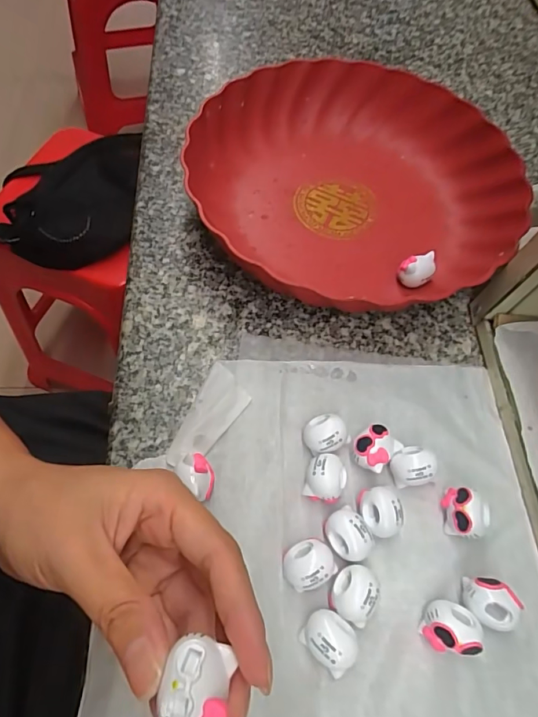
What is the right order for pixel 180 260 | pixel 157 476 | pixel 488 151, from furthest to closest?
pixel 488 151, pixel 180 260, pixel 157 476

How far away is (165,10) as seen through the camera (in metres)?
0.485

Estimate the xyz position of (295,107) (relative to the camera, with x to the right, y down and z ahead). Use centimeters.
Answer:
(2.2, -22.2, 39.2)

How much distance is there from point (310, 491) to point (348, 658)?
0.077 metres

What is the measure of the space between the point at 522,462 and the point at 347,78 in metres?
0.333

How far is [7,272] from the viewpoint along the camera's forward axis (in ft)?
2.270

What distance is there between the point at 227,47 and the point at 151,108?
0.131 m

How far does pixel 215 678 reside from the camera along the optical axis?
131 millimetres

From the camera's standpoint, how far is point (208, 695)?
12.8 cm

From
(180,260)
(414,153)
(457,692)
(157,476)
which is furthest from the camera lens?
(414,153)

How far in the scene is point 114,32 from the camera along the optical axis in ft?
5.132

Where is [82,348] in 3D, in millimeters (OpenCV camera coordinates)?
(-545, -31, 1250)

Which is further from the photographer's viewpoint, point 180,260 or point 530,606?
point 180,260

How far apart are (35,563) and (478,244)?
0.342 meters

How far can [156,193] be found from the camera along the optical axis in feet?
1.165

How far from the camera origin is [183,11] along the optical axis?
490 millimetres

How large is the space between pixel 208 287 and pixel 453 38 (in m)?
0.435

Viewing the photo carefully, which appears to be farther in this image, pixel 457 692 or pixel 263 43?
pixel 263 43

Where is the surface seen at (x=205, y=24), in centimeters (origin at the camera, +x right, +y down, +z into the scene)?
(-7.1, -37.0, 48.0)

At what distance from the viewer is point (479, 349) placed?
31.9 cm

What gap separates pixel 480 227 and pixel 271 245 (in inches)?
6.25

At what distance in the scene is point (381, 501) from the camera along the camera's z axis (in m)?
0.243

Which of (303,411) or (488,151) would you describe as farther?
(488,151)
